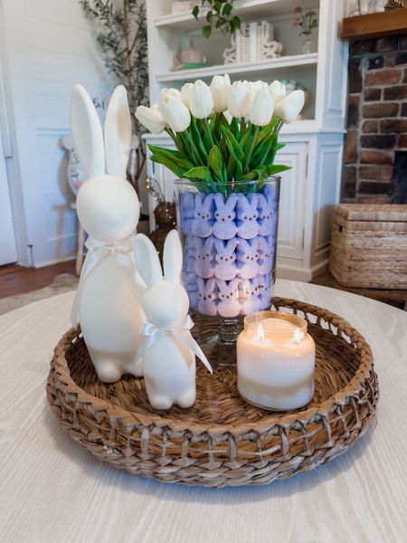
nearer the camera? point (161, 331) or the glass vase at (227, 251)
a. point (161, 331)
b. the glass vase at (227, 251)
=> a
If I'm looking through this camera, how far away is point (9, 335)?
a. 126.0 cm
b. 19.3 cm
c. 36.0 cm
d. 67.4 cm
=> a
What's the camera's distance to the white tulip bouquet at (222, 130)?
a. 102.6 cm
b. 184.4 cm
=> a
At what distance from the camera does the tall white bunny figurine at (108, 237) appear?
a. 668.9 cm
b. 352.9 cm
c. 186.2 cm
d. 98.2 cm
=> d
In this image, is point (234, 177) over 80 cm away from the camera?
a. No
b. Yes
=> b
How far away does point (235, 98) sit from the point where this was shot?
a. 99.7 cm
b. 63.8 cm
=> a
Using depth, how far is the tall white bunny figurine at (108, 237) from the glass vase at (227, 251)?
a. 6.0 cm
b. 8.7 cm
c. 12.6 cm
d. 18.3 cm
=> d
